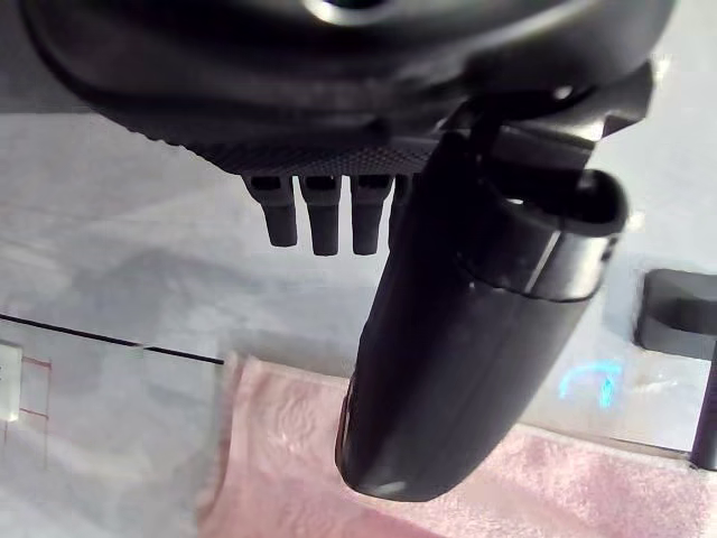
1. Estimate how far the surface at (187, 475) lies from the surface at (272, 398) in the physical scene.
18.3 cm
2. Let me check the distance from the surface at (699, 332) to the surface at (699, 34).
23.7 cm
3. Give an estimate of the distance between the surface at (633, 424) and the surface at (603, 481).
7.4 cm
4. What's the camera depth reading for the surface at (187, 475)?
36.2 cm
5. What's the extra depth of the surface at (633, 424) beyond the surface at (603, 481)?
4.6 cm
6. Quick one: depth of the surface at (699, 34)?
26.6 cm
